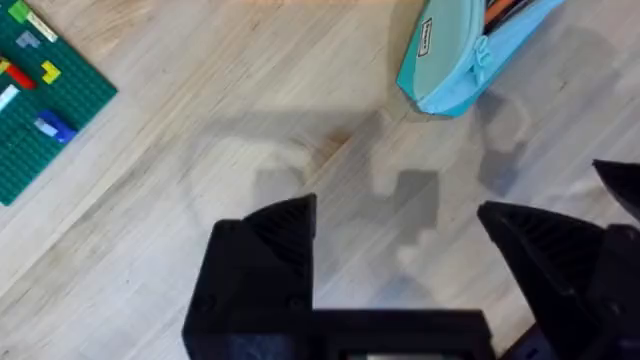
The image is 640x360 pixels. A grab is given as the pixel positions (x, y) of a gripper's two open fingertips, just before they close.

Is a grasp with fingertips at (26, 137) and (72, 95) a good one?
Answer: Yes

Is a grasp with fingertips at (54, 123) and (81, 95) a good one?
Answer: No

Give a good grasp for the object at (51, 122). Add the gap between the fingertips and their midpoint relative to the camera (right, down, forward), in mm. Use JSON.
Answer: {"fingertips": [[42, 137], [69, 110]], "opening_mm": 38, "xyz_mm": [-256, -59, 358]}

